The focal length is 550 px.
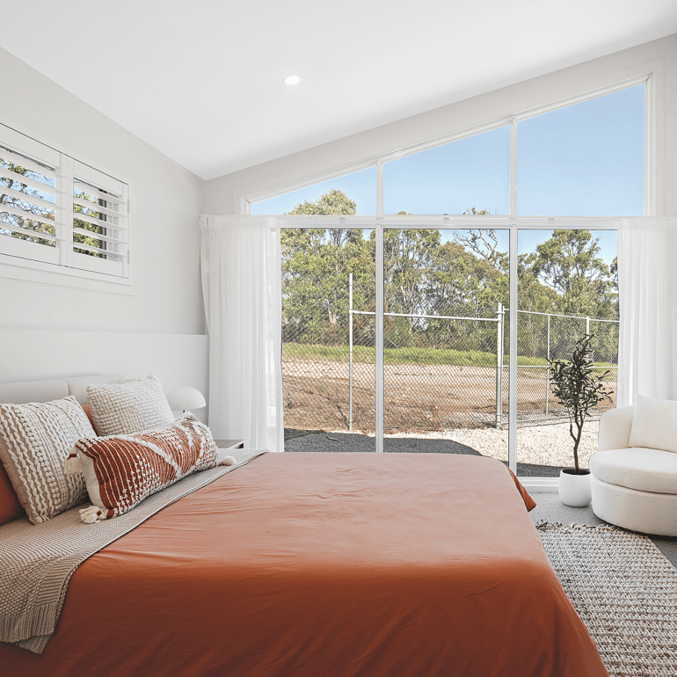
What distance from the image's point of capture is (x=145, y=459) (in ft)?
6.91

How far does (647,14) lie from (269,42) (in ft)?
9.20

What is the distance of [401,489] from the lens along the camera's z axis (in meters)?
2.30

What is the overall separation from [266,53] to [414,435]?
3119 millimetres

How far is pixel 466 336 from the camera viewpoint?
15.2ft

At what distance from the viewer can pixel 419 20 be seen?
3279 millimetres

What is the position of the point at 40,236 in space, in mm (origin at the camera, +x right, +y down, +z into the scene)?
(-1507, -519, 2766)

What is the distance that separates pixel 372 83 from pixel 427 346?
2093 millimetres

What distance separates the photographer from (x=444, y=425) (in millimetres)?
4680

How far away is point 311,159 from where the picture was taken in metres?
4.67

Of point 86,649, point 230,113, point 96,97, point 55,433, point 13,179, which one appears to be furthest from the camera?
point 230,113

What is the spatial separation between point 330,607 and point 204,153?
365 cm

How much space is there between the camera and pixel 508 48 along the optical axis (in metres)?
3.89

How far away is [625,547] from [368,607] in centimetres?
250

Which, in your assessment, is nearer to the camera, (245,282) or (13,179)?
(13,179)

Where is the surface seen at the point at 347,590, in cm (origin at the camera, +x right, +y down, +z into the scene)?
(2, 67, 145)

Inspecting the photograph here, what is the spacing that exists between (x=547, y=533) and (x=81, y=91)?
3.82m

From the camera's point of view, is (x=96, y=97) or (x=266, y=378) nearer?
(x=96, y=97)

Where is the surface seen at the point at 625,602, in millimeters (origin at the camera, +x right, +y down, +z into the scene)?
(1338, 1231, 2545)

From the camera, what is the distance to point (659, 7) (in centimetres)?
383

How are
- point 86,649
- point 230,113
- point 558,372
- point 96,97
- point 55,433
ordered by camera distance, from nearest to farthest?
1. point 86,649
2. point 55,433
3. point 96,97
4. point 230,113
5. point 558,372

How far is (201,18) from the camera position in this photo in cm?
269

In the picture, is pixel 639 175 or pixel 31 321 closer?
pixel 31 321
